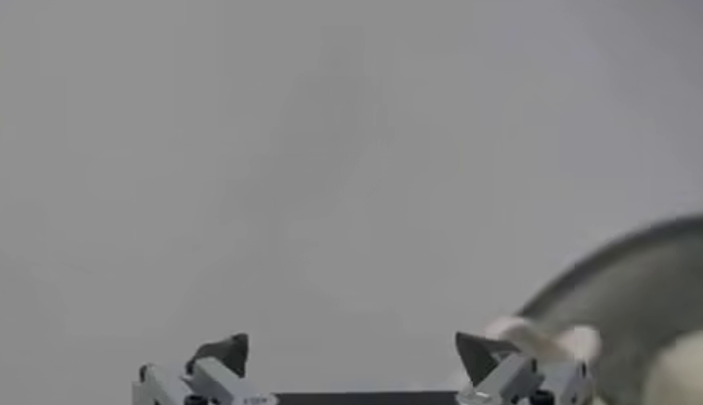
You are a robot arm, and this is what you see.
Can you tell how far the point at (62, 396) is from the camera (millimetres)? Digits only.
543
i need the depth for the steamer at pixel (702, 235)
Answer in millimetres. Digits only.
302
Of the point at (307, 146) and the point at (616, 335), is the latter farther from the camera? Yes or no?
no
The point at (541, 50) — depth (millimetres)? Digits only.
631
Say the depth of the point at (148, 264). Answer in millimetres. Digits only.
564
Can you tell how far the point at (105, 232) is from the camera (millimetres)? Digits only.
560
